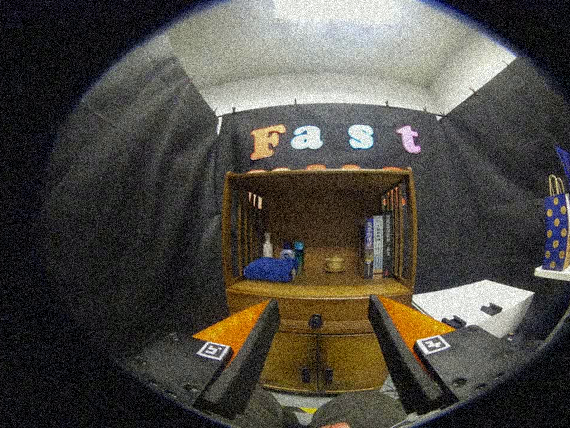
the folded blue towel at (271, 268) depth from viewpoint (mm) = 709
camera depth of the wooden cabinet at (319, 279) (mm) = 707
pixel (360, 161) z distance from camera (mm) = 1422
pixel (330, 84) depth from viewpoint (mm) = 1785
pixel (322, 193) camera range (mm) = 885
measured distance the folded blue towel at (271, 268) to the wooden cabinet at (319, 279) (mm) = 194
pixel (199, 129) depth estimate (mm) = 1405
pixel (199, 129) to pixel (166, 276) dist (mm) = 1305
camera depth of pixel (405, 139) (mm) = 1371
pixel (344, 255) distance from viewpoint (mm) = 900
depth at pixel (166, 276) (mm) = 954
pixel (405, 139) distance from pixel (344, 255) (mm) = 1348
